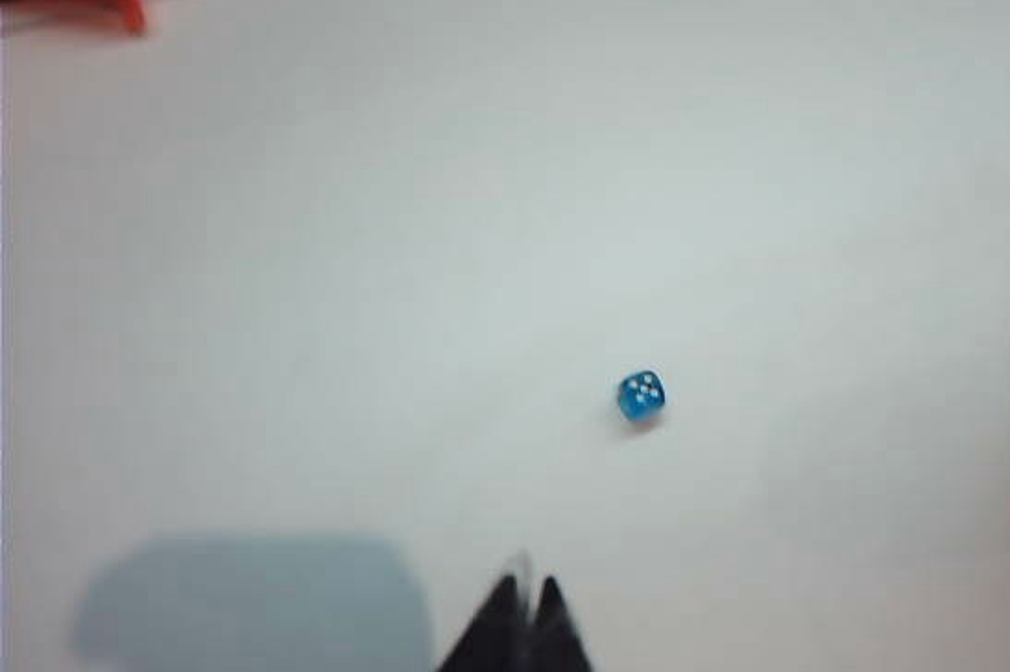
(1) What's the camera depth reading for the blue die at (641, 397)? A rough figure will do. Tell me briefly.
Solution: 26 cm.
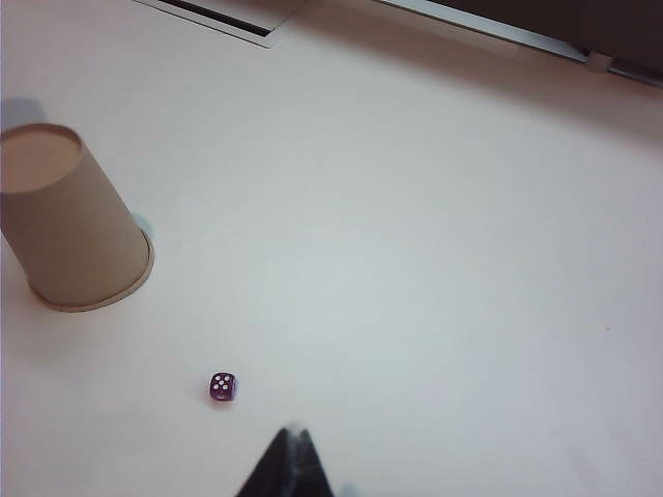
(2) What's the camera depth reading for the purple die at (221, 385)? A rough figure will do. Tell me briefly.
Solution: 26 cm.
